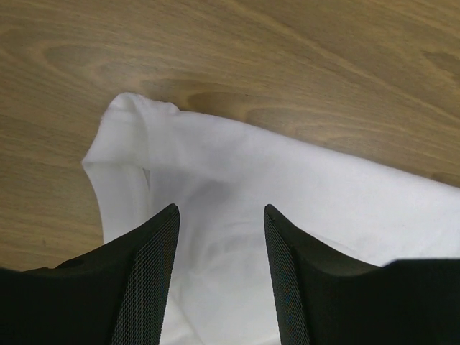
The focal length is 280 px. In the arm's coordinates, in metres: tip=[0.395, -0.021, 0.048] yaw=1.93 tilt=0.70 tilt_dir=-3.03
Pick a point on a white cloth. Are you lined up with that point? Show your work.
White cloth: at (157, 154)
Spot straight below the gripper: (211, 195)
Gap right in the image ≈ -0.033 m
Gap up in the image ≈ 0.027 m
Image right, in the arm's axes = (cos(yaw), sin(yaw)) = (cos(1.93), sin(1.93)) = (-0.352, 0.936)
Image up, in the arm's axes = (-sin(yaw), cos(yaw)) = (-0.936, -0.352)
Move = gap right * image right + gap up * image up = -0.033 * (-0.352, 0.936) + 0.027 * (-0.936, -0.352) = (-0.014, -0.040) m
Target = tip + move = (0.395, -0.021) + (-0.014, -0.040) = (0.381, -0.061) m
Length of the move = sqrt((-0.014)^2 + (-0.040)^2) = 0.042 m
Lined up (within 0.02 m)? 0.042 >= 0.02, so no
